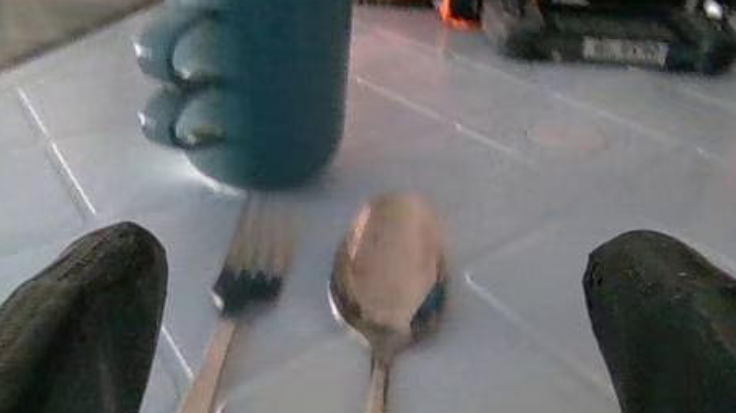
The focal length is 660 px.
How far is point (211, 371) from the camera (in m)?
0.186
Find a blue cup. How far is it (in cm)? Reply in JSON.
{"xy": [245, 44], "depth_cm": 24.9}
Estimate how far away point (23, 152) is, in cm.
32.1
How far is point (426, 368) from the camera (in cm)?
19.5
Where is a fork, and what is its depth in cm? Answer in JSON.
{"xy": [257, 262], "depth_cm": 23.9}
